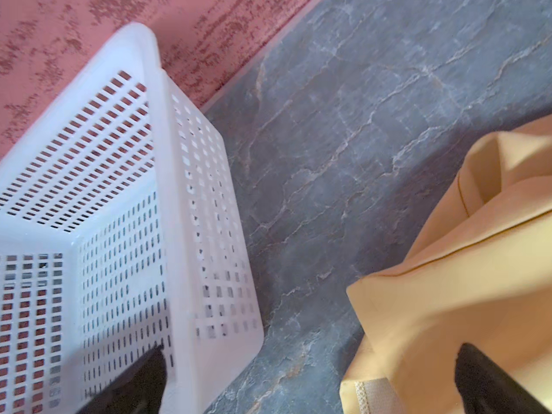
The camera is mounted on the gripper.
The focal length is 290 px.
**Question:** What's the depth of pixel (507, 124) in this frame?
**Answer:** Close to 0.160 m.

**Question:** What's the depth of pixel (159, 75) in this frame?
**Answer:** Close to 0.191 m.

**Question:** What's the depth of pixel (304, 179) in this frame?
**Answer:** Close to 0.240 m.

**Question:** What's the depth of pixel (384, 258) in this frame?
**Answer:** Close to 0.192 m.

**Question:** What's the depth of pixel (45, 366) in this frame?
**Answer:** Close to 0.361 m.

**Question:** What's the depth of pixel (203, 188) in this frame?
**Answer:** Close to 0.214 m.

